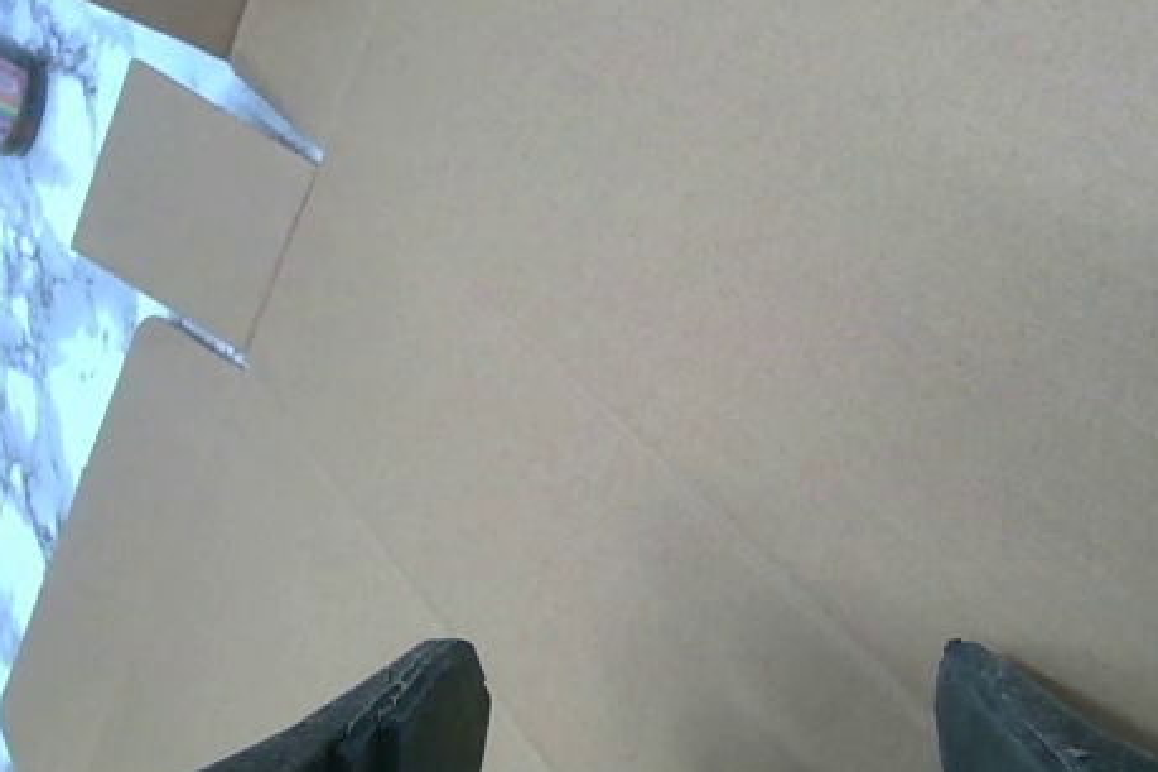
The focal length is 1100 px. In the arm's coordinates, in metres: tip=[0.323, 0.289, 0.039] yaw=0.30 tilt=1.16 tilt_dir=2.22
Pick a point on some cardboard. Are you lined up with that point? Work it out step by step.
Cardboard: pixel (922, 281)
Where the gripper would land if lowered vertically: (817, 669)
Error right in the picture ≈ 0.022 m
Error up in the picture ≈ 0.056 m
Picture right, in the arm's axes = (cos(yaw), sin(yaw)) = (cos(0.30), sin(0.30)) = (0.955, 0.296)
Picture up, in the arm's axes = (-sin(yaw), cos(yaw)) = (-0.296, 0.955)
Move = error right × picture right + error up × picture up = 0.022 × (0.955, 0.296) + 0.056 × (-0.296, 0.955) = (0.004, 0.060) m
Goal = tip + move = (0.323, 0.289) + (0.004, 0.060) = (0.327, 0.349) m
Length of the move = √(0.004² + 0.060²) = 0.060 m
Lined up (within 0.02 m)? 0.060 ≥ 0.02, so no
